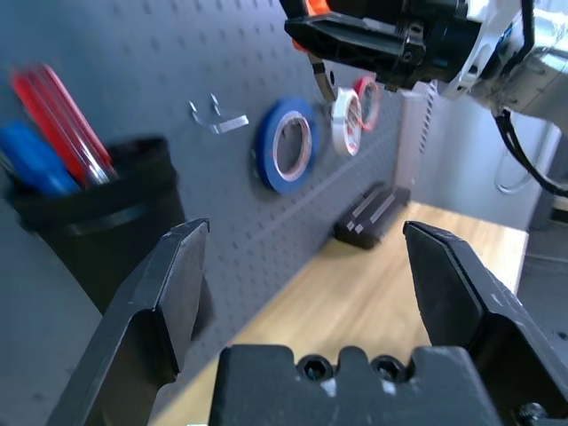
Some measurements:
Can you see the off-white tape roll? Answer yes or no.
yes

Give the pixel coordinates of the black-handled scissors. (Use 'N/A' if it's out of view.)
N/A

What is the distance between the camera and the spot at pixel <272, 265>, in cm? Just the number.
49.5

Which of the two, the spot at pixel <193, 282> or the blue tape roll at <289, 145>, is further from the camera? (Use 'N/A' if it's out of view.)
blue tape roll at <289, 145>

